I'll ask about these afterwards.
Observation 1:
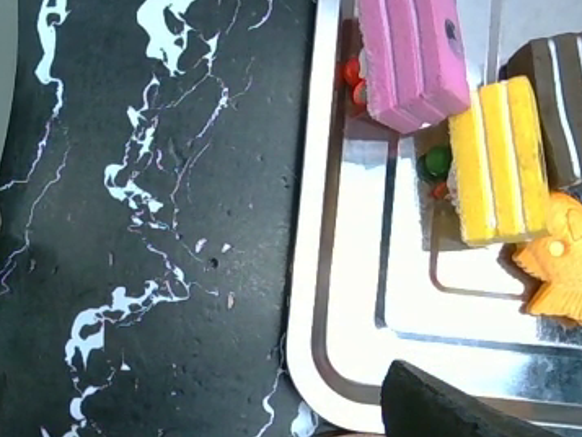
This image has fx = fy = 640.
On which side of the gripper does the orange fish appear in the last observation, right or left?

right

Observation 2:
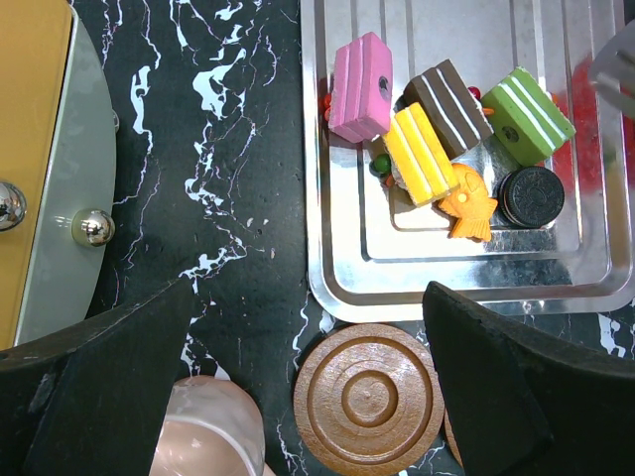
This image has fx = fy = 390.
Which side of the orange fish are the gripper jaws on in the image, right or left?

left

